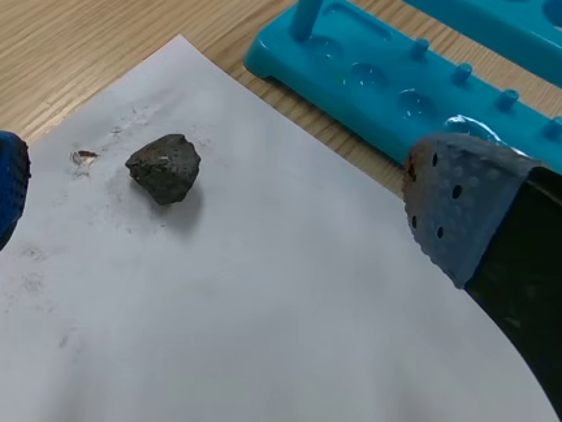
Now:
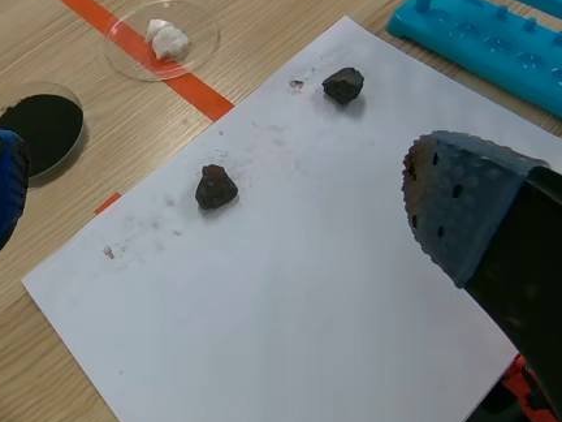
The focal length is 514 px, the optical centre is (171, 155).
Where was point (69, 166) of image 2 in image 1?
out of view
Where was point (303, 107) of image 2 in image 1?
[91, 205]
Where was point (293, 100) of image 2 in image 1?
[74, 191]
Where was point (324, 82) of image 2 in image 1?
[130, 162]
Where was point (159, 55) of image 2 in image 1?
out of view
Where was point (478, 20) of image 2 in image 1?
[384, 59]
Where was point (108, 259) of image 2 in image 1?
out of view
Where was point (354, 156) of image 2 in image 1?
[174, 319]
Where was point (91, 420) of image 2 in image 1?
out of view
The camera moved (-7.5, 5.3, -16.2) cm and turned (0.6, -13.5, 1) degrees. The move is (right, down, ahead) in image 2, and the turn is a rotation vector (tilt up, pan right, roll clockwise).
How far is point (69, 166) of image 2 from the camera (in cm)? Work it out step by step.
In image 1: out of view, so can't triangulate
Estimated depth ~ 35.3 cm
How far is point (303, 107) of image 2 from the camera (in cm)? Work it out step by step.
In image 1: (91, 205)
Lens distortion: small
With the camera's turn undone = (91, 205) rotated by (-0.6, 13.5, -1) degrees = (214, 210)
Shift in y = 210 - 107 = 103 px
Pixels from centre = 210 - 155 = 55 px
Depth = (focal length * move down - pixels from centre * move ahead) / shift = (514 * 5.3 - 55 * (-16.2)) / 103 = (2724.2 - (-891)) / 103 = 3615.2 / 103 = 35.1 cm
